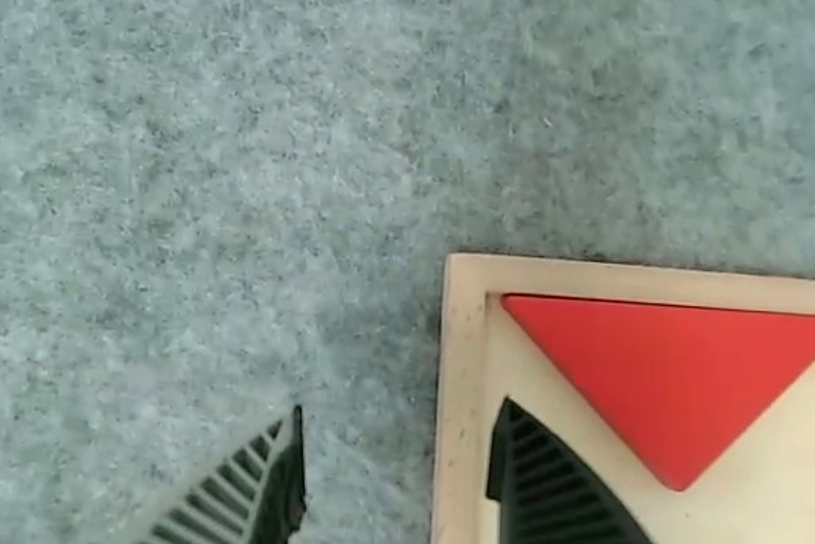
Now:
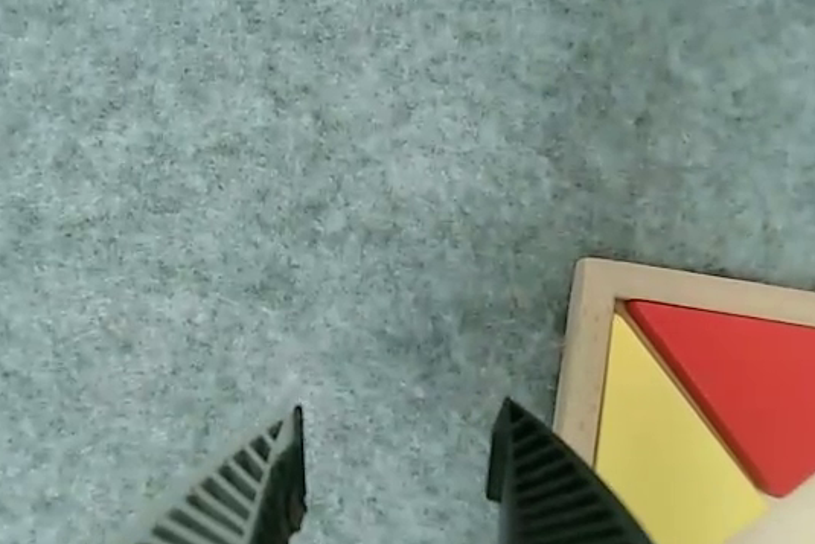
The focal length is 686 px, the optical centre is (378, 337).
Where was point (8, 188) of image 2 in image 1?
out of view
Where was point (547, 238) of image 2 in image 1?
[413, 237]
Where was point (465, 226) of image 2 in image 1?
[324, 232]
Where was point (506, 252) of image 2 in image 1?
[370, 256]
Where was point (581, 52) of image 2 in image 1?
[431, 42]
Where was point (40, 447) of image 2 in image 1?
out of view
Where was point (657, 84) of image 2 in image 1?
[514, 69]
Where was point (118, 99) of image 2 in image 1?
out of view
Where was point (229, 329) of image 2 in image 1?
[72, 365]
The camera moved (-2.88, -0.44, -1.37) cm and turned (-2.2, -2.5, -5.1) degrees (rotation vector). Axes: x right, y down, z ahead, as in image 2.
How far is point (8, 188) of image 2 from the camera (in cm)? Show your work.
Same point in image 1: out of view, so can't triangulate
Estimated depth ≈ 19.4 cm
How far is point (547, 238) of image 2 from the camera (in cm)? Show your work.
Same point in image 1: (413, 237)
Lens distortion: small
With the camera's turn undone = (413, 237) rotated by (2.2, 2.5, 5.1) degrees = (453, 214)
Disparity in x = 453 − 547 = -94 px
Pixels from centre = 453 − 378 = 75 px
Depth = (focal length × move right − pixels from centre × move ahead) ÷ disparity = (686 × (-2.88) − 75 × (-1.37)) ÷ (-94) = (-1975.68 − (-102.75)) ÷ (-94) = -1872.93 ÷ (-94) = 19.9 cm
